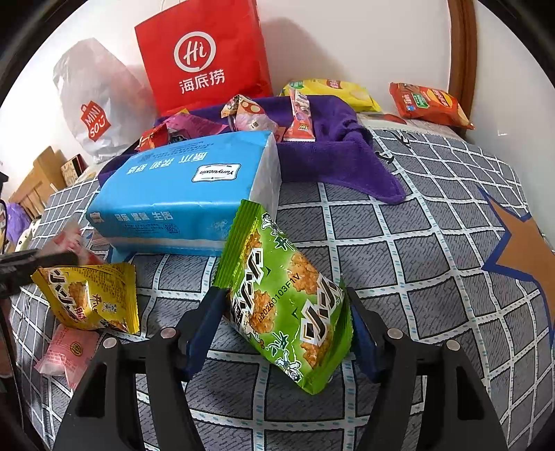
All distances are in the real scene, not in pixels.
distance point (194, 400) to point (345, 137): 228 millimeters
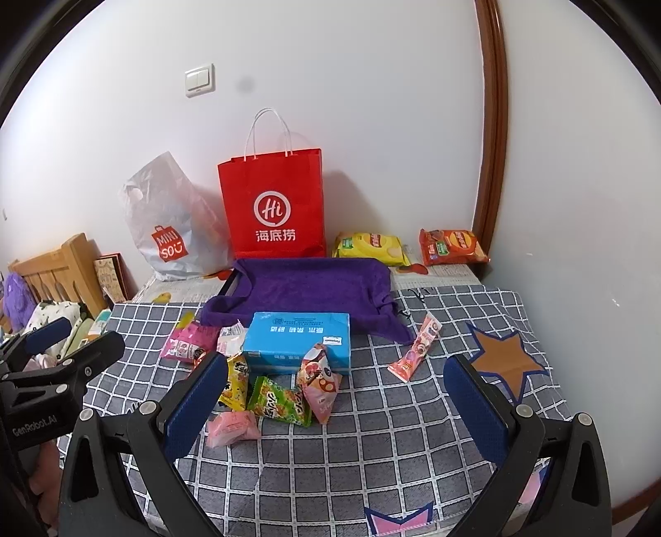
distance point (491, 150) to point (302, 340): 682 millimeters
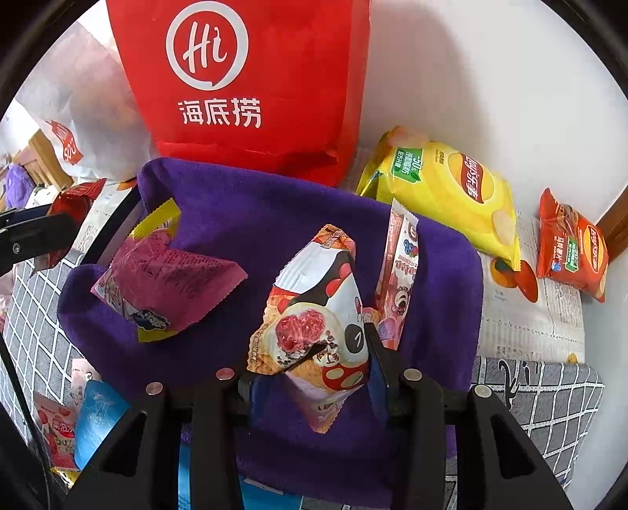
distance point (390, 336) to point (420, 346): 27 millimeters
